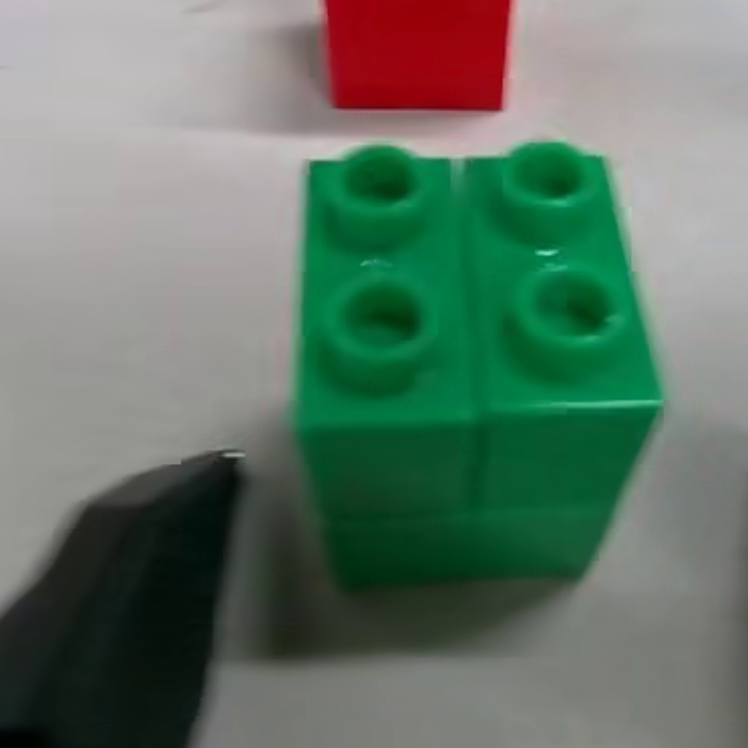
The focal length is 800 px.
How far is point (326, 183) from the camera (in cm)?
7.9
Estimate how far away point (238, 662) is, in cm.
8.6
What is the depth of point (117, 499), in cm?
8.0
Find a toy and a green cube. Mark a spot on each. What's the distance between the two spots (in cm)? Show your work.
Toy: at (481, 391), depth: about 6.9 cm
Green cube: at (387, 407), depth: about 6.9 cm
Offset in the image plane: about 0.8 cm
Depth offset = 6.9 - 6.9 = 0.0 cm
Straight-line distance = sqrt(offset in the image plane^2 + depth offset^2) = sqrt(0.8^2 + 0.0^2) = 0.8 cm
